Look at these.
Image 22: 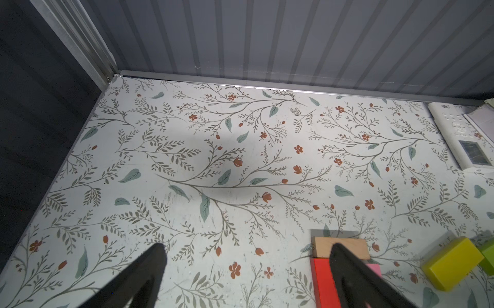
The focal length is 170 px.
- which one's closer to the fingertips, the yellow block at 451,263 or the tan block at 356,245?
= tan block
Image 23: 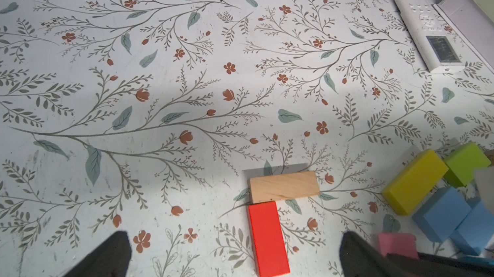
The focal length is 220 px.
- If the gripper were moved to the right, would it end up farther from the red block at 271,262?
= Nope.
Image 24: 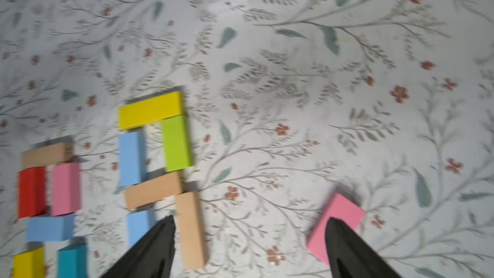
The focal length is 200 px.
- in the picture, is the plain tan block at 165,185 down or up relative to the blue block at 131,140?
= down
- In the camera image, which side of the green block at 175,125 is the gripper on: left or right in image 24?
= right
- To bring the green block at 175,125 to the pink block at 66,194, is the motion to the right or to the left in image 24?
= left
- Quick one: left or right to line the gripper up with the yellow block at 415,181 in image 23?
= right
